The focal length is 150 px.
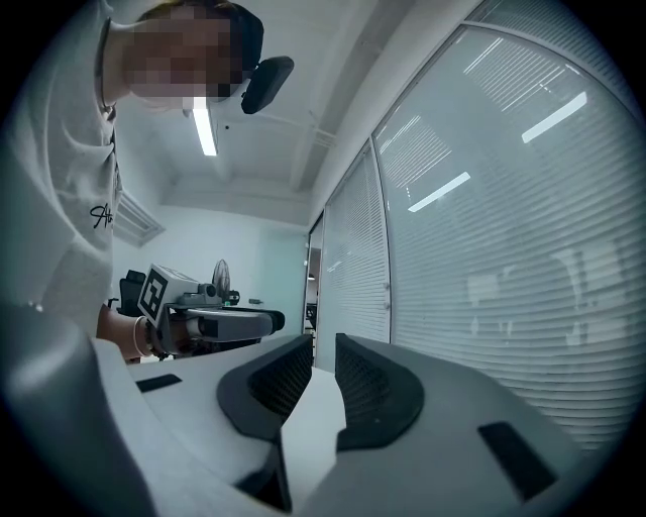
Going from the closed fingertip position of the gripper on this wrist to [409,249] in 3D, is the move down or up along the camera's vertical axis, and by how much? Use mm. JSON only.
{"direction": "up", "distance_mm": 121}

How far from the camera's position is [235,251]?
2151mm

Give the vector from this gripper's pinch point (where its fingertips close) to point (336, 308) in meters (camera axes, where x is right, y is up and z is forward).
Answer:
(0.091, -0.298, 1.124)

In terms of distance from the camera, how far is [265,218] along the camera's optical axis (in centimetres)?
241.1

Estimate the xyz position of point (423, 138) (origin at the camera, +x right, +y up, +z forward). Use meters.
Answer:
(0.438, 0.573, 0.508)

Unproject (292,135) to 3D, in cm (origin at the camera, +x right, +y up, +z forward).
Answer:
(-47.4, 180.3, 173.2)

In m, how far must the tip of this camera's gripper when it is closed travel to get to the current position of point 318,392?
0.504

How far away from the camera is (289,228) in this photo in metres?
2.518

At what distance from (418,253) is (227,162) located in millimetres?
2961

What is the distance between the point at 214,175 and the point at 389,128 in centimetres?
295.8

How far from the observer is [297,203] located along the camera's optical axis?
267.4cm

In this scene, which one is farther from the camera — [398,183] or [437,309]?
[398,183]

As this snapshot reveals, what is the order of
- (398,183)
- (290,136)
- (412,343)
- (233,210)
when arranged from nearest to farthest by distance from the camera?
(412,343)
(398,183)
(290,136)
(233,210)

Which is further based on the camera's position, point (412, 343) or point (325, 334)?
point (325, 334)

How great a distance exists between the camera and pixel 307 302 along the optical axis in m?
2.424

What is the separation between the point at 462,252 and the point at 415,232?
0.224 metres

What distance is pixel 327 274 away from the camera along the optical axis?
1.520 m

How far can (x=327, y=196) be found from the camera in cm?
173.3

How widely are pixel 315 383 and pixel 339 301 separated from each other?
719 millimetres

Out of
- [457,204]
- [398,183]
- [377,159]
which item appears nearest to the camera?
[457,204]

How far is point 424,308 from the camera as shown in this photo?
50.8 cm

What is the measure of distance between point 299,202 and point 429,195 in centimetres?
253.1

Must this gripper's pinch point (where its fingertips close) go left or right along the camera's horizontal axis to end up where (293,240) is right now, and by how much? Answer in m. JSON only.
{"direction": "left", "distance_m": 0.546}

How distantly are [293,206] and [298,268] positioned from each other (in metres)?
1.132

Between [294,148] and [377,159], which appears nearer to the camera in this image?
[377,159]

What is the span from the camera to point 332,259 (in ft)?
4.717

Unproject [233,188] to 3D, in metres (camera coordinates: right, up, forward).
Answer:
(-1.646, 1.376, 2.316)
